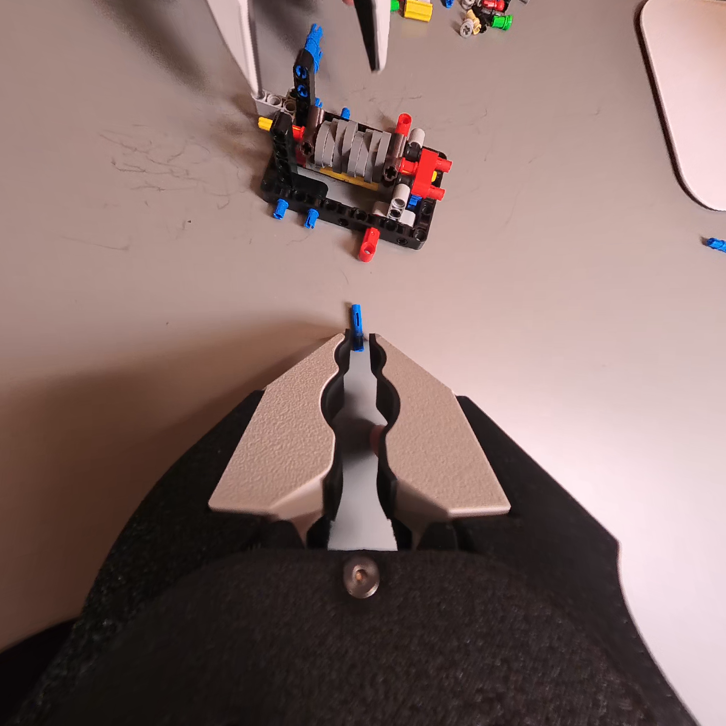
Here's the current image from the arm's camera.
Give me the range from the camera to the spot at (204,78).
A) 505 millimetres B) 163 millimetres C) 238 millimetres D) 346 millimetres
B
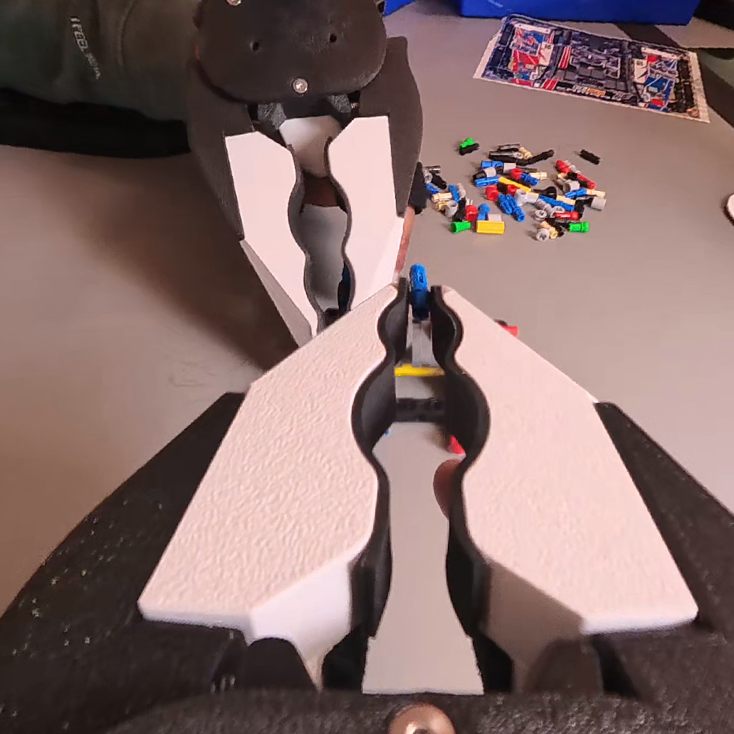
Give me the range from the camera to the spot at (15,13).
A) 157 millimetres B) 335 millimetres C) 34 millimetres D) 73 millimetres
B
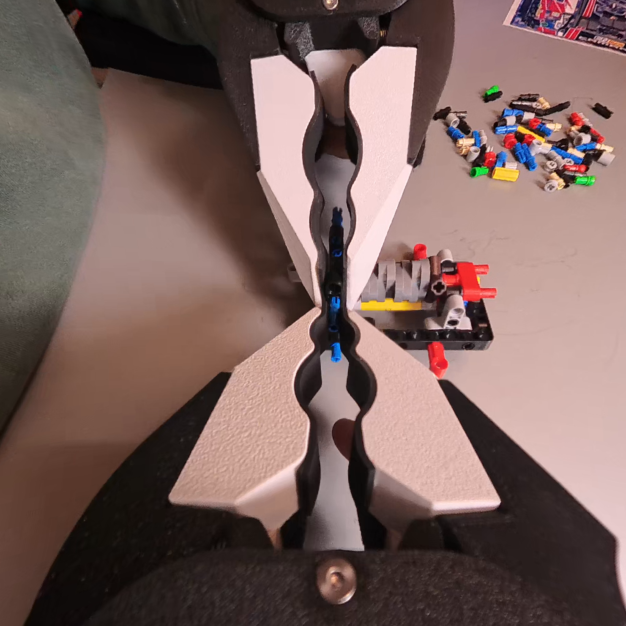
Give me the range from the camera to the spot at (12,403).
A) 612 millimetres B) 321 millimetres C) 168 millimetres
C
